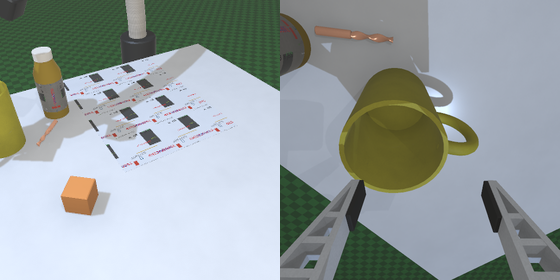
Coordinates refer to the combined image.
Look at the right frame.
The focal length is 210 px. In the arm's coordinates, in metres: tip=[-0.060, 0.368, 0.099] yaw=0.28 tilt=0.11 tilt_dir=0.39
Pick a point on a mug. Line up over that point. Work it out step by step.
Mug: pixel (399, 134)
Going straight down, the gripper lands at: (411, 115)
Gap right in the image: about -0.014 m
Gap up in the image: about -0.017 m
Image right, in the arm's axes = (cos(yaw), sin(yaw)) = (cos(0.28), sin(0.28)) = (0.961, 0.276)
Image up, in the arm's axes = (-sin(yaw), cos(yaw)) = (-0.276, 0.961)
Move = gap right * image right + gap up * image up = -0.014 * (0.961, 0.276) + (-0.017) * (-0.276, 0.961) = (-0.009, -0.020) m
New position = tip + move = (-0.060, 0.368) + (-0.009, -0.020) = (-0.069, 0.348) m
Length of the move = sqrt((-0.009)^2 + (-0.020)^2) = 0.022 m
Lined up already (within 0.02 m)? 0.022 >= 0.02, so no
